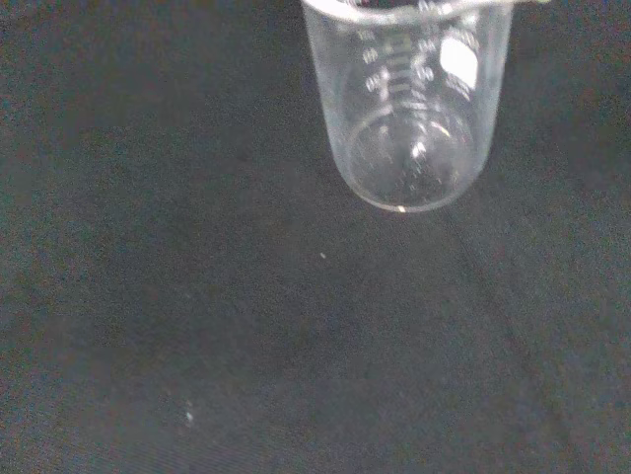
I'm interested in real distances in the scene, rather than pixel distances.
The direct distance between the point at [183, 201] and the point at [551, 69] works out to 14 centimeters.
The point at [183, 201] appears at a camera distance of 21 centimeters.
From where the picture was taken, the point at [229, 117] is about 22 centimeters away.
